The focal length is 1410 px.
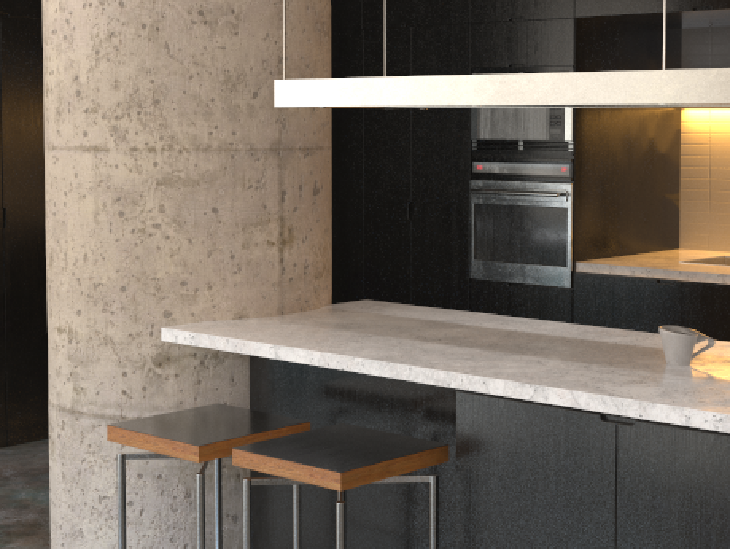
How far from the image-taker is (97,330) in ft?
16.7

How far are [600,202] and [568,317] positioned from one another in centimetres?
62

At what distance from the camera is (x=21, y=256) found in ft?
24.1

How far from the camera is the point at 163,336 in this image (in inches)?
192

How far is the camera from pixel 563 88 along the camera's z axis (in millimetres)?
3891

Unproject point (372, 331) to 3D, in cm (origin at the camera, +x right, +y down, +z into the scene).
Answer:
(3, 19, 475)

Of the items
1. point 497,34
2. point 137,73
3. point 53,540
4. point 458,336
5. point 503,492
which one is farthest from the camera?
point 497,34

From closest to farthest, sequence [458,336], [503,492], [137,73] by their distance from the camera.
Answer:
[503,492], [458,336], [137,73]

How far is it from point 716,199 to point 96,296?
150 inches

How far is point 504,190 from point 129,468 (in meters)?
2.90

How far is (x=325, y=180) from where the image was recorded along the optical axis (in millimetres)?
5357

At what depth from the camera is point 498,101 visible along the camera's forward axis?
4056 millimetres

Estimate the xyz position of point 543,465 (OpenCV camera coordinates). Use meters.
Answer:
(0.48, 0.51, 3.78)

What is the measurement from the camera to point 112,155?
500 centimetres

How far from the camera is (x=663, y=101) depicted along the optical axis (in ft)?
12.0

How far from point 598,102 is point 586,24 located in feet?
10.8

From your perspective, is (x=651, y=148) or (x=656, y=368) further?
(x=651, y=148)

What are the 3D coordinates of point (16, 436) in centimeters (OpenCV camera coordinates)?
(-177, 82, 740)

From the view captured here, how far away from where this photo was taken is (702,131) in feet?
24.9

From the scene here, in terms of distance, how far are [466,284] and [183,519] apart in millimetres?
2826

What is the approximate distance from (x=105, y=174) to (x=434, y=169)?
115 inches

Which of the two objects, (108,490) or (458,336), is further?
(108,490)
